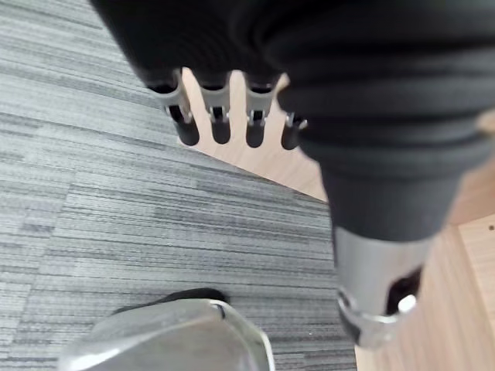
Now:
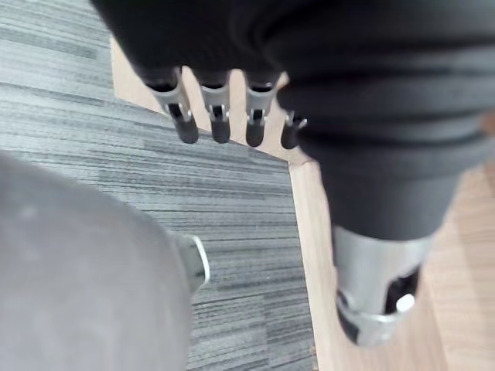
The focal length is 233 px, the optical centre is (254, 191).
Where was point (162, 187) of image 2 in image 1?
[208, 226]
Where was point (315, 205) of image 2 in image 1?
hidden
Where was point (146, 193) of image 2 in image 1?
[194, 231]
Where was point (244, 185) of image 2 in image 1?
[288, 227]
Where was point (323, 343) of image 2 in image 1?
out of view
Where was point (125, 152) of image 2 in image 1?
[180, 191]
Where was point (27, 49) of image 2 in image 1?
[108, 101]
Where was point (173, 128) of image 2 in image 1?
[223, 170]
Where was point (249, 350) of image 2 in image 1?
out of view
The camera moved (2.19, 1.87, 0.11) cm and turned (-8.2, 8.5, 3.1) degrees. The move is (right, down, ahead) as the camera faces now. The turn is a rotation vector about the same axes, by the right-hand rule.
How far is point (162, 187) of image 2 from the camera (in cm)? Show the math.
Same point in image 1: (208, 226)
Lens distortion: small
With the camera's turn undone = (208, 226) rotated by (8.2, -8.5, -3.1) degrees = (173, 197)
Parallax in x = 173 - 162 = 11 px
Pixels from centre = 173 - 254 = -81 px
Depth = (focal length * move right - pixels from centre * move ahead) / parallax = (233 * 2.19 - (-81) * 0.11) / 11 = (510.27 - (-8.91)) / 11 = 519.18 / 11 = 47.2 cm
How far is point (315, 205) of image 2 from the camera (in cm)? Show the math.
Same point in image 1: hidden, so can't triangulate
Estimated depth ~ 55.2 cm
